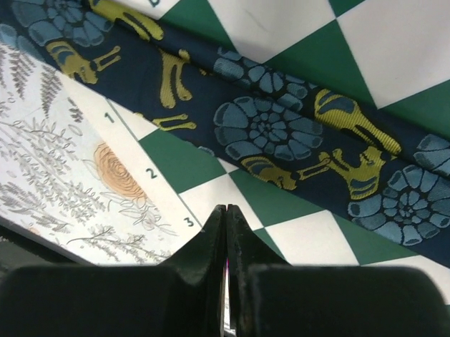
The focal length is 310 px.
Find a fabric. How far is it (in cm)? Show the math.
Position in the image: (421, 190)
Opposite edges: (222, 158), (265, 67)
Size in pixels = √((265 − 222)² + (158 − 67)²) = 101 px
Actual size ≈ 4.2 cm
Distance = focal length × actual size / size in pixels = 310 × 4.2 / 101 = 12.9 cm
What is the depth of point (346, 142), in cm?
12.1
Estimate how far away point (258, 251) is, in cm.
8.9
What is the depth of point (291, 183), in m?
0.132
